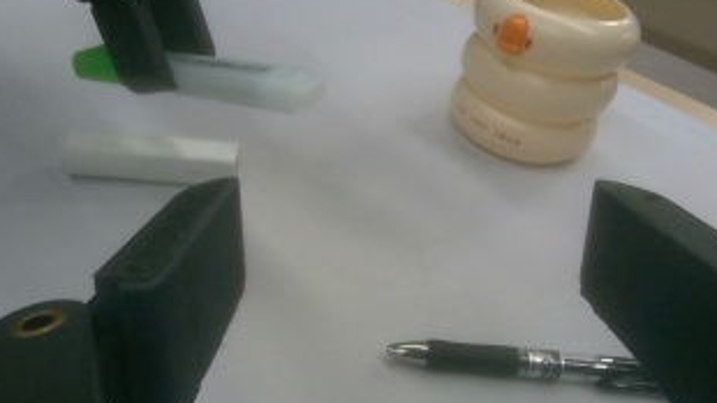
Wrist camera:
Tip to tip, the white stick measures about 0.09 m.
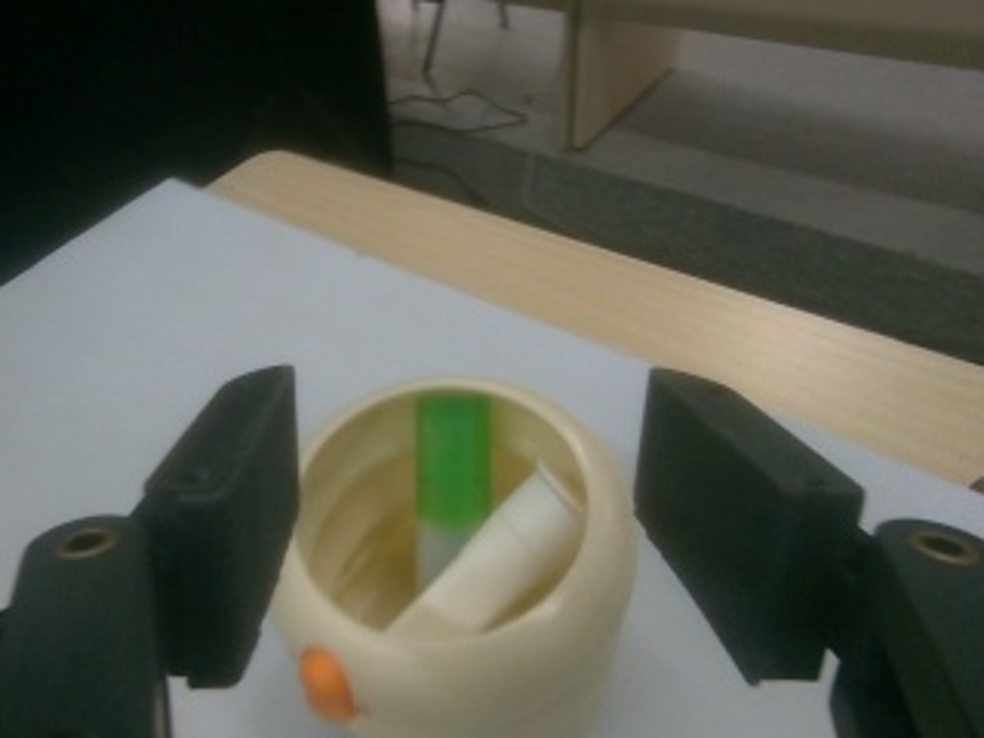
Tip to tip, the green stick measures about 0.05 m.
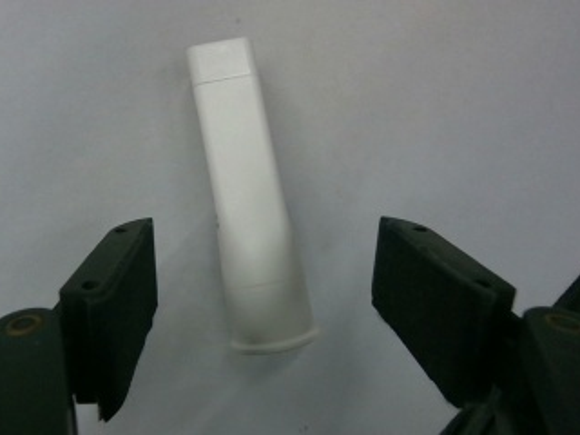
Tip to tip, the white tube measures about 0.09 m.
